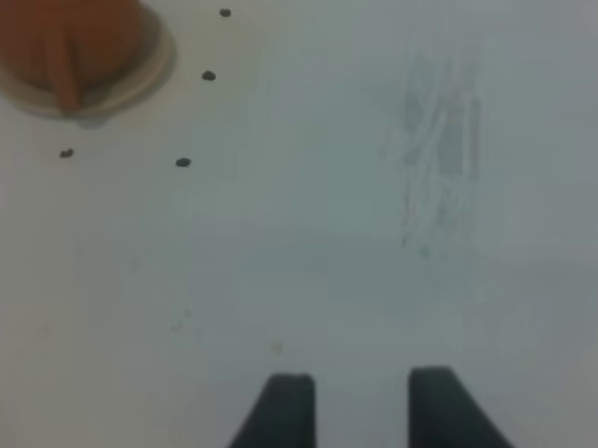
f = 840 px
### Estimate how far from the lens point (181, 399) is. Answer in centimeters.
About 38.7 cm.

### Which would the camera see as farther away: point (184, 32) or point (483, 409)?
Point (184, 32).

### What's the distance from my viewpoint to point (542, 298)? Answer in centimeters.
About 41.4 cm.

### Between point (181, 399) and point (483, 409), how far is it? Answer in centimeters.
About 13.6 cm.

